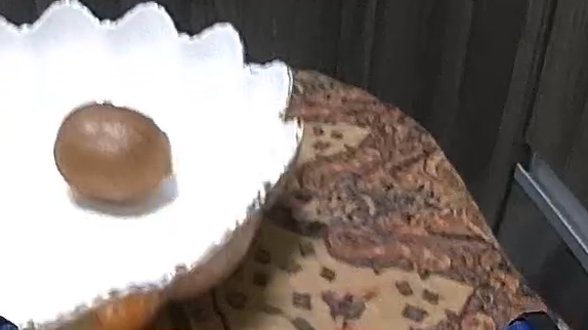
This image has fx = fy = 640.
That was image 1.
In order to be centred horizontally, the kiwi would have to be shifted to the right.
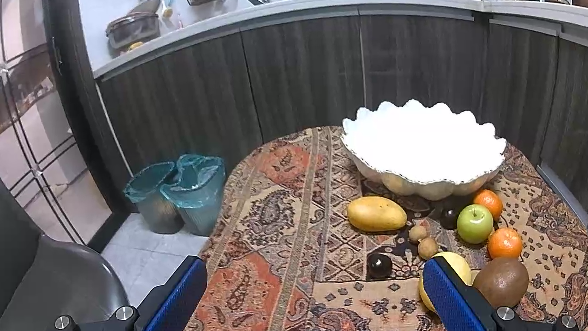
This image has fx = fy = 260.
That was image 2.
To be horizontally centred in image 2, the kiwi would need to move left.
